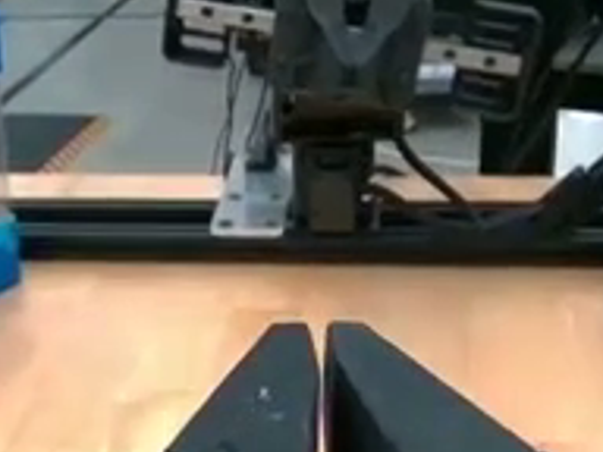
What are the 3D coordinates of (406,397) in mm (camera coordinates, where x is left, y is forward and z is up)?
(-9, 88, -14)

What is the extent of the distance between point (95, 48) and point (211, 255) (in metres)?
4.47

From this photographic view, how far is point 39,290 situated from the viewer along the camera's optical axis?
661mm

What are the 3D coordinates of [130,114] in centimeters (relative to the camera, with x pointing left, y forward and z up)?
(67.8, 395.5, 43.9)

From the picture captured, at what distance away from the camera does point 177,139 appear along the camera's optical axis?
11.980ft

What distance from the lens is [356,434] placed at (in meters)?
0.09

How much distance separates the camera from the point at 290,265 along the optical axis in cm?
69.7

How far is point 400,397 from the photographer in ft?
0.29

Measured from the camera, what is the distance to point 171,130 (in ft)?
12.37

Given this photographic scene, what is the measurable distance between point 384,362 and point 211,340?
0.51 meters

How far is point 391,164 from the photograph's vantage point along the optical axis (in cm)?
88.8

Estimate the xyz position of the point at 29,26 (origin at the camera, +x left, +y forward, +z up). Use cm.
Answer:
(148.2, 541.1, 108.5)

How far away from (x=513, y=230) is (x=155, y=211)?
0.836 ft

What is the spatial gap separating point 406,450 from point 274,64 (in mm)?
431

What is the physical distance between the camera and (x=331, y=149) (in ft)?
2.24

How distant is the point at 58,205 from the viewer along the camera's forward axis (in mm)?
754

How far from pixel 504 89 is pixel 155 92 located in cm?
382.2
